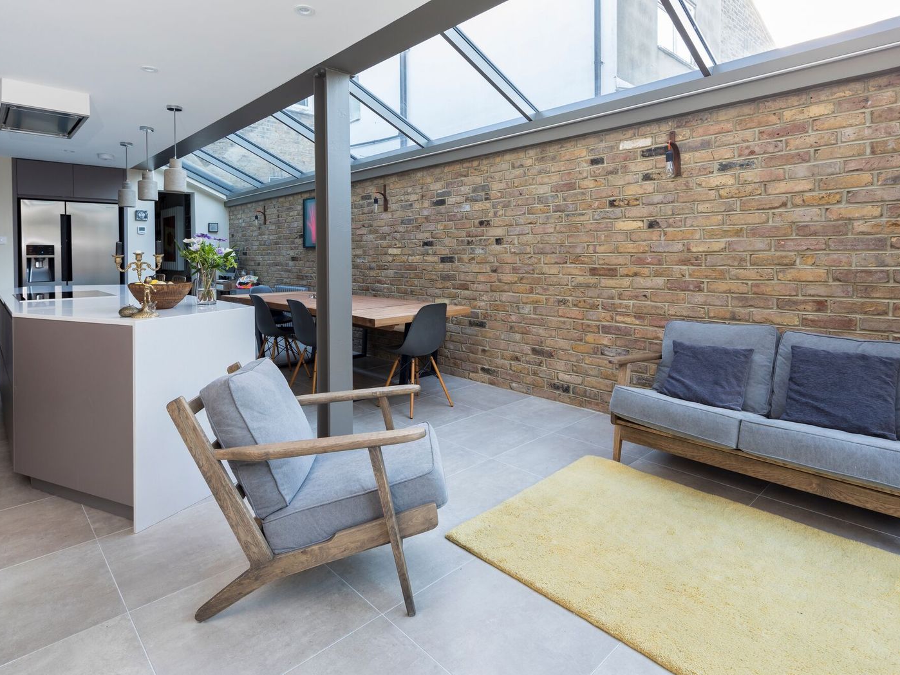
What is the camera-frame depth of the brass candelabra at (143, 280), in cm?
258.6
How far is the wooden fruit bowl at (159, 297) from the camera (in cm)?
287.1
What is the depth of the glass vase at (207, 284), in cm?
313.9
